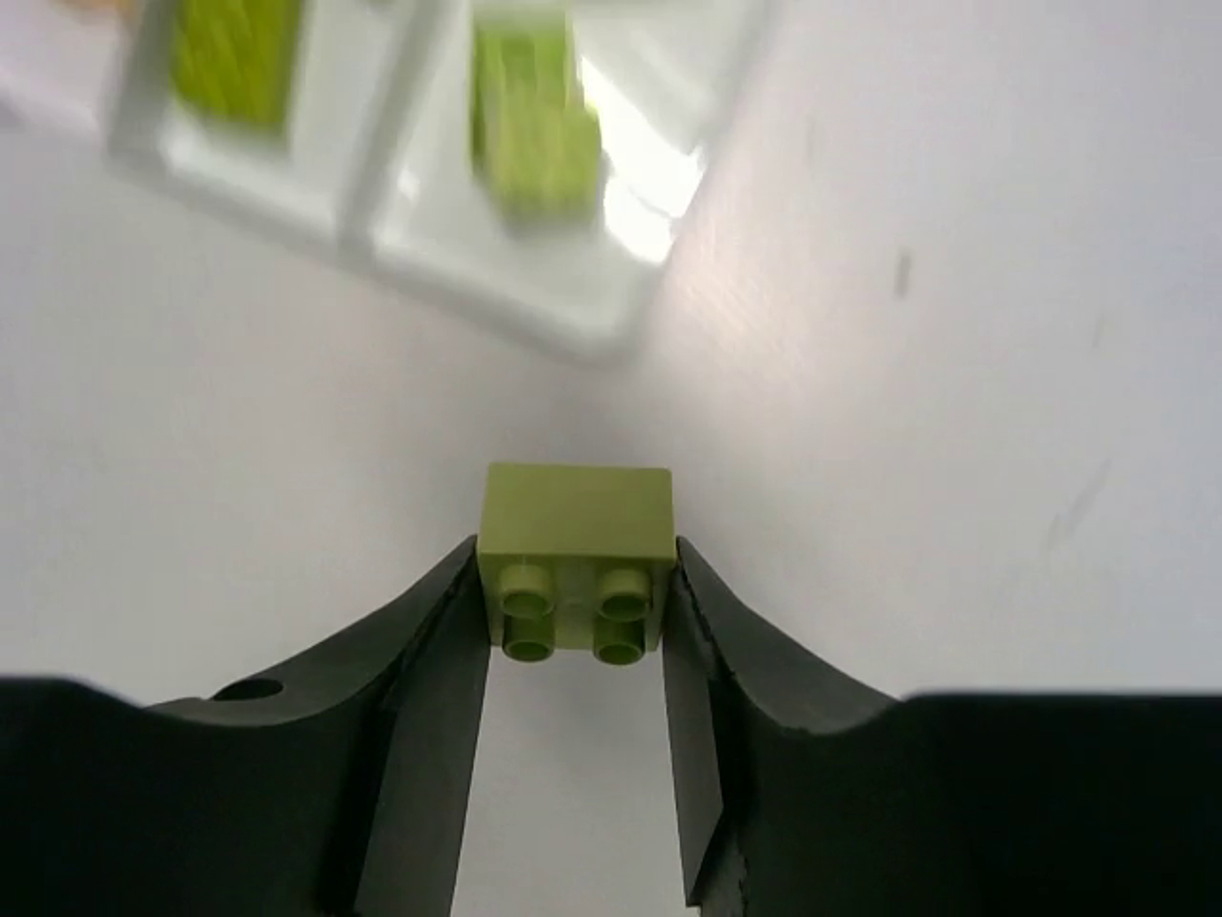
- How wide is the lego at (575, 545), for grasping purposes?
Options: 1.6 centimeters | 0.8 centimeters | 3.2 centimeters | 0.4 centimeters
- 3.2 centimeters
